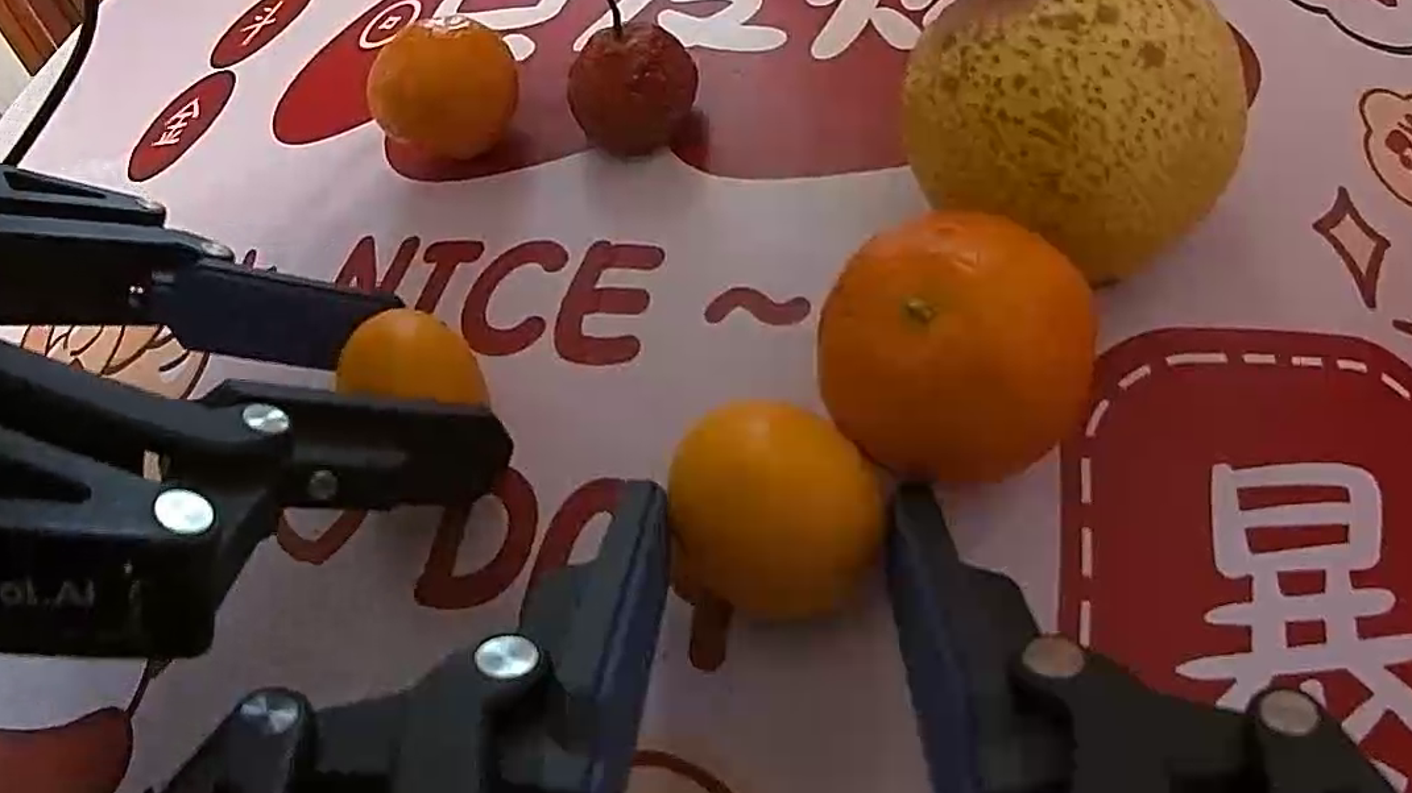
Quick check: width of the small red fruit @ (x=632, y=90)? 32 mm
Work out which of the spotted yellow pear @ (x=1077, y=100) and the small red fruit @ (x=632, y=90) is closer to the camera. the spotted yellow pear
